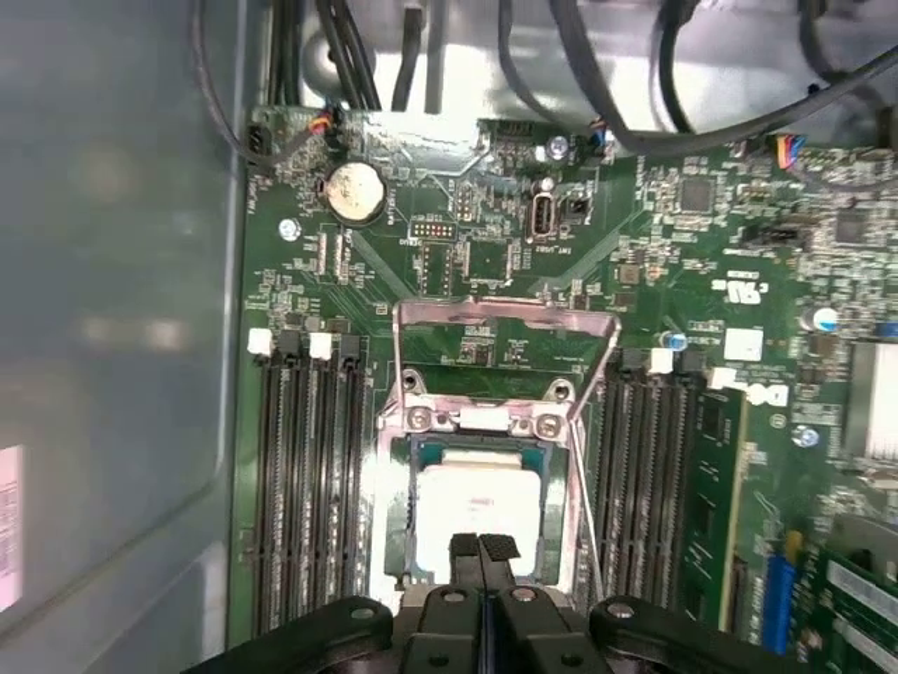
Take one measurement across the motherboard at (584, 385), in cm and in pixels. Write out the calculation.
Real size ≈ 23.5 cm
Edges: (238, 376), (885, 394)
Apparent size = √((885 - 238)² + (394 - 376)²) = 647 px
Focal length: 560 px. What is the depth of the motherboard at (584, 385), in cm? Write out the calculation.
Depth = focal length × real size / apparent size = 560 × 23.5 / 647 = 20.3 cm
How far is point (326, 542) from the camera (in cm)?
20.6
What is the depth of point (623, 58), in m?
0.214
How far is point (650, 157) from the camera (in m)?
0.204
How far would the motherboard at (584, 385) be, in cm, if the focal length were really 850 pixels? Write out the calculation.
Depth = focal length × real size / apparent size = 850 × 23.5 / 647 = 30.9 cm
